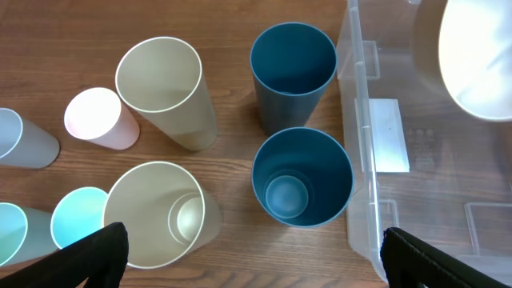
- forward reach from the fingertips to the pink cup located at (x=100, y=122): 26.9 cm
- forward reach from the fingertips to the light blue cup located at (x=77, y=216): 18.8 cm
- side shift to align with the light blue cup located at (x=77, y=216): 23.4 cm to the left
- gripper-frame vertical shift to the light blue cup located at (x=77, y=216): 15.9 cm down
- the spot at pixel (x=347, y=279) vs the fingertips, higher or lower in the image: lower
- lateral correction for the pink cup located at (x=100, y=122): left
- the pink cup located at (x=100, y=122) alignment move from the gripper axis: 22.1 cm to the left, 6.0 cm down
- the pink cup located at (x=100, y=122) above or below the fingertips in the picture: above
